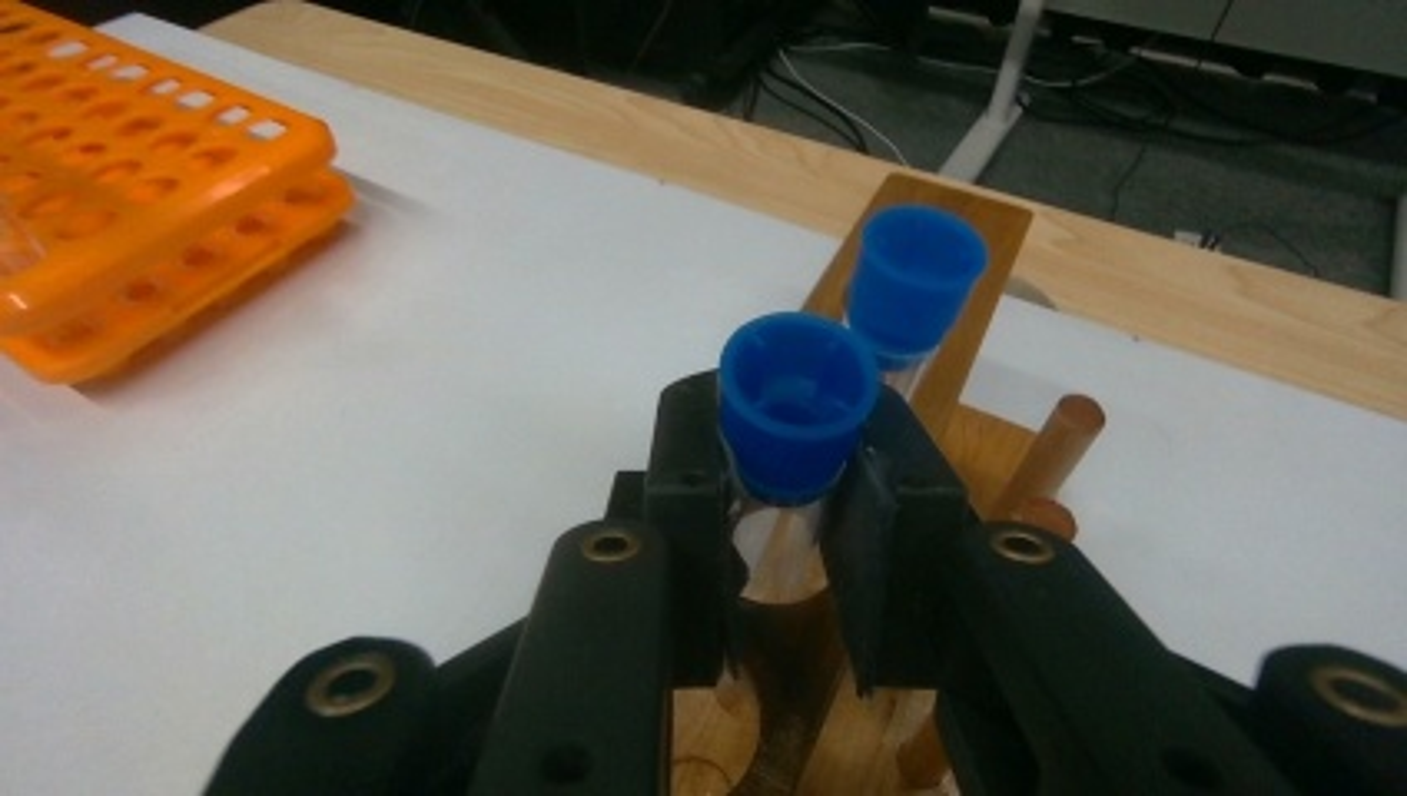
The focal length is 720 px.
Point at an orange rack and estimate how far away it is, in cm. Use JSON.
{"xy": [167, 180], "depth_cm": 24.7}
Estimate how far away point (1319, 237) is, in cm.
127.3
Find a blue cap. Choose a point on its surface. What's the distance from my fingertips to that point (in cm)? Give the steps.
Where the fingertips would meet: at (759, 439), depth: about 11.2 cm
Blue cap: at (798, 373), depth: about 8.8 cm
Ahead = object depth - fingertip depth = 8.8 - 11.2 = -2.4 cm
Right of the fingertips: about 0.3 cm
Down from the fingertips: about -0.9 cm
Total distance = sqrt(ahead^2 + right^2 + down^2) = sqrt((-2.4)^2 + 0.3^2 + (-0.9)^2) = 2.6 cm
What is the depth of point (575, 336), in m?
0.260
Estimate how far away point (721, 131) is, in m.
0.390
